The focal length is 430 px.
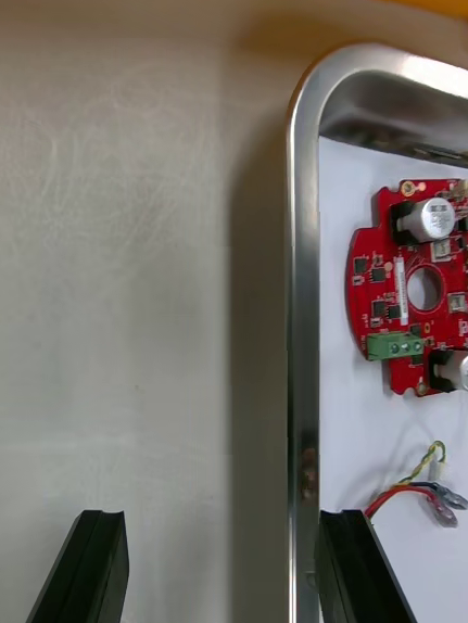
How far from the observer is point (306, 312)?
0.131m

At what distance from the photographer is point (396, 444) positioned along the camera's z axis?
18.7 cm

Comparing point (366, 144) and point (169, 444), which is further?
point (366, 144)

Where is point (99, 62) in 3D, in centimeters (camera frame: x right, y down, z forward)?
(-4.1, -7.6, 12.9)

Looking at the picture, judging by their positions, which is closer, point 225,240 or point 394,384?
point 225,240

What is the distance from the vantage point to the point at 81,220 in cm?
12.8

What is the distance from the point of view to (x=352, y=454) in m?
0.177

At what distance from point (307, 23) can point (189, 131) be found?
0.069m

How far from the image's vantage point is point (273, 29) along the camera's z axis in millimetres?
157

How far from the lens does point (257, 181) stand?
155mm

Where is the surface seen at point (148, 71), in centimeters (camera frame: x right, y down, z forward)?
(-2.7, -7.7, 13.6)

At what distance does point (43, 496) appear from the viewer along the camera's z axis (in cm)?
12.4

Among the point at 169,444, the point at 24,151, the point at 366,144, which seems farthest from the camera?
the point at 366,144

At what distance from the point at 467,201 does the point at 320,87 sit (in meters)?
0.091

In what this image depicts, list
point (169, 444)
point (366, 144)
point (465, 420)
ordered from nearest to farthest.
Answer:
point (169, 444) < point (366, 144) < point (465, 420)

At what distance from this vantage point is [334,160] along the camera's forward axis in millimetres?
170

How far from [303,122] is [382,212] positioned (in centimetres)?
6.1

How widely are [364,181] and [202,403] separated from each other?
4.33 inches

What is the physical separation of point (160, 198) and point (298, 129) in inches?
1.88

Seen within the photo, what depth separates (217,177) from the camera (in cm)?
14.8

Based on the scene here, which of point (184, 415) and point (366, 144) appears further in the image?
point (366, 144)

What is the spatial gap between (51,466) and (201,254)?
8.1 cm

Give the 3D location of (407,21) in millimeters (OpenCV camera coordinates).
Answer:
(75, -126, 187)
